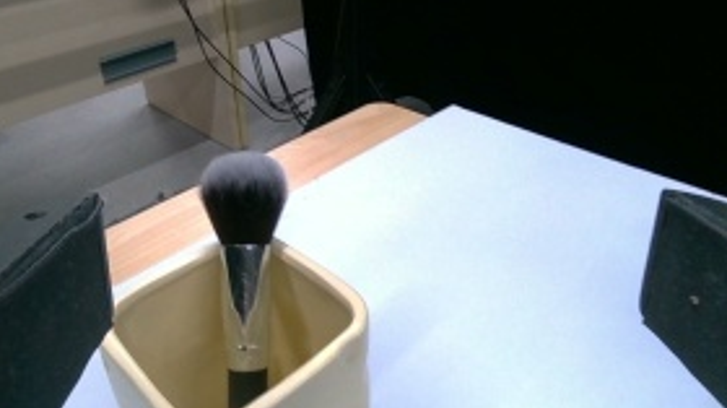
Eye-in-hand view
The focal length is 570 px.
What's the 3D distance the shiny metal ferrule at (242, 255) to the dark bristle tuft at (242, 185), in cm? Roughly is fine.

3 centimetres.

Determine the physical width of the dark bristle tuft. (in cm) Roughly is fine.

3 centimetres.

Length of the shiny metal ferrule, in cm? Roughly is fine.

5 centimetres.

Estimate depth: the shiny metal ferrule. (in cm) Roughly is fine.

22 centimetres.

